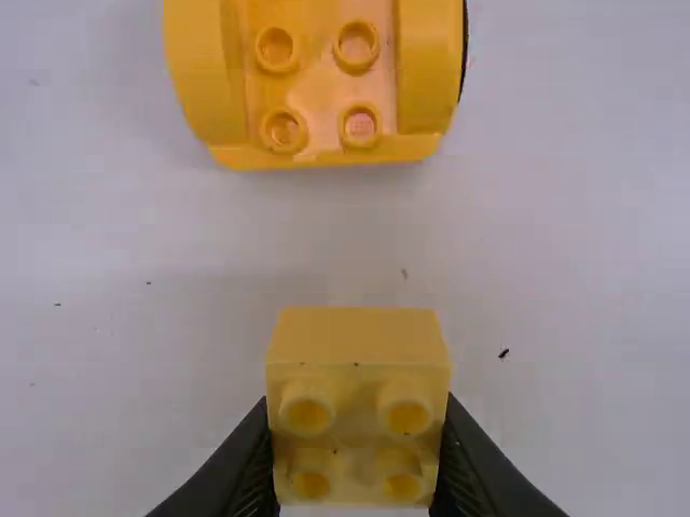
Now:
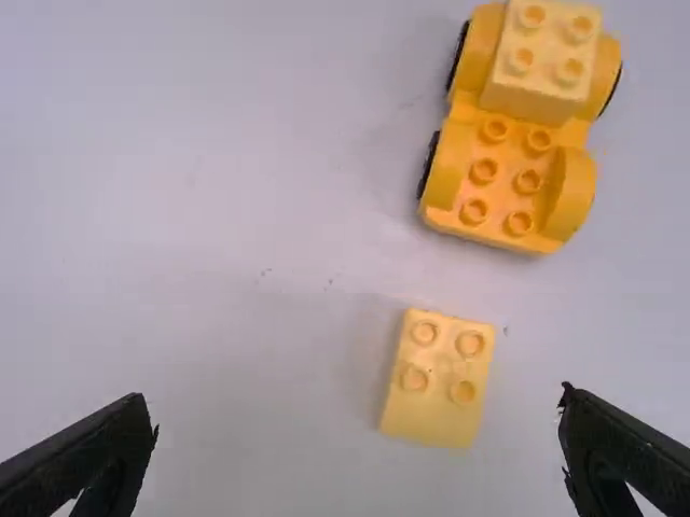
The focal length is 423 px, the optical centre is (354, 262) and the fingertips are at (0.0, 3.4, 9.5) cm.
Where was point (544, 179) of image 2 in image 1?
[384, 29]
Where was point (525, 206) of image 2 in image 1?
[363, 91]
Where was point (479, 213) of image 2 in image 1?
[293, 131]
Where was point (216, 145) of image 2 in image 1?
out of view
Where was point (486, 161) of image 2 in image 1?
[272, 33]
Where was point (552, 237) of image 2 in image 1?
[420, 130]
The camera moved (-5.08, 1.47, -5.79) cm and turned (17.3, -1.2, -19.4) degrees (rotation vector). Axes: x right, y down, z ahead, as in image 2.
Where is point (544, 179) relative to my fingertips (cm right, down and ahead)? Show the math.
Match in image 1: (384, 29)
Lens distortion: small
Corrected for the turn = (384, 29) rotated by (-17.3, 1.2, 19.4) degrees = (437, 194)
Disparity in x = 437 - 544 = -107 px
Pixels from centre = 437 - 354 = 83 px
Depth = (focal length · move right - pixels from centre · move ahead) / disparity = (423 · (-5.08) - 83 · (-5.79)) / (-107) = (-2148.84 - (-480.57)) / (-107) = -1668.27 / (-107) = 15.6 cm
Right of the camera = (x - centre x) · depth / focal length = (544 - 354) · 15.6 / 423 = 7.0 cm
Down from the camera = (y - centre y) · depth / focal length = (179 - 262) · 15.6 / 423 = -3.1 cm
Offset = (right, down, depth) - fingertips = (7.0, -3.1, 15.6) - (0.0, 3.4, 9.5) = (7.0, -6.5, 6.1) cm
If I closed now, would that point be between the fingertips? no
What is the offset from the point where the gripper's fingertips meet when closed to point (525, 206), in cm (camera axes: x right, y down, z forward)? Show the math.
Match in image 1: (363, 91)
Lens distortion: small
Corrected for the turn = (363, 91) rotated by (-17.3, 1.2, 19.4) degrees = (403, 238)
Disparity in x = 403 - 525 = -122 px
Pixels from centre = 403 - 354 = 49 px
Depth = (focal length · move right - pixels from centre · move ahead) / disparity = (423 · (-5.08) - 49 · (-5.79)) / (-122) = (-2148.84 - (-283.71)) / (-122) = -1865.13 / (-122) = 15.3 cm
Right of the camera = (x - centre x) · depth / focal length = (525 - 354) · 15.3 / 423 = 6.2 cm
Down from the camera = (y - centre y) · depth / focal length = (206 - 262) · 15.3 / 423 = -2.0 cm
Offset = (right, down, depth) - fingertips = (6.2, -2.0, 15.3) - (0.0, 3.4, 9.5) = (6.2, -5.4, 5.8) cm
If I closed now, would that point be between the fingertips? no
